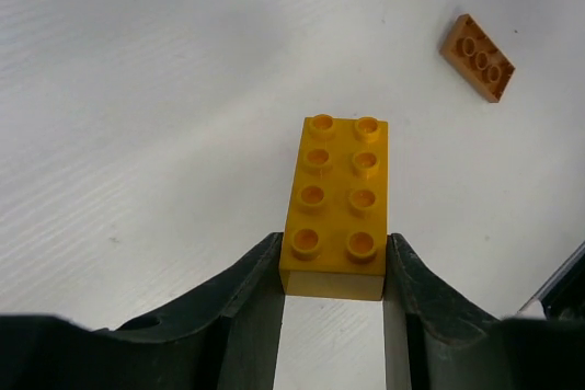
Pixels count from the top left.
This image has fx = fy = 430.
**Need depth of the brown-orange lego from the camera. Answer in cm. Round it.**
Close to 31 cm.

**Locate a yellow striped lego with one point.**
I can't spot any yellow striped lego.

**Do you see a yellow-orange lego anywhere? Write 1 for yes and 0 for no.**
1

